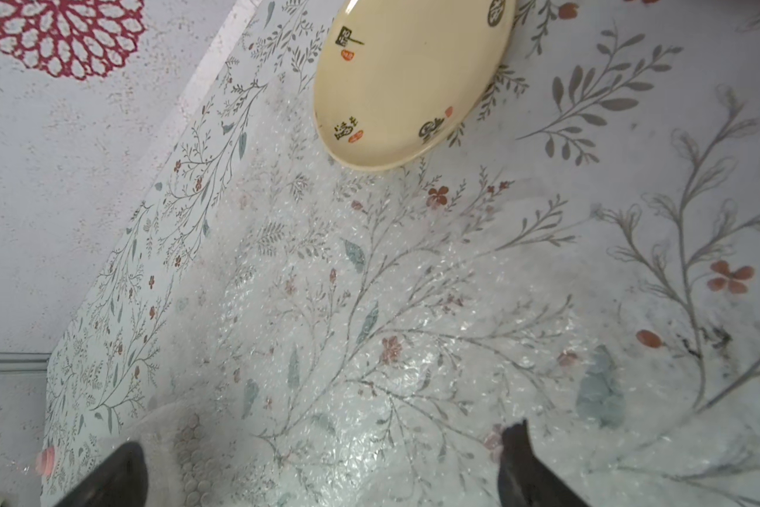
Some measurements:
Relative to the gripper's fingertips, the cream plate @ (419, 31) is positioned 6.3cm to the right, 9.0cm up and 24.0cm forward.
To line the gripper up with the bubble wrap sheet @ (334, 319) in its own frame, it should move 0.6cm to the right and 8.1cm down.
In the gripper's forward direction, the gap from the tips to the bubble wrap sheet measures 16.6cm.
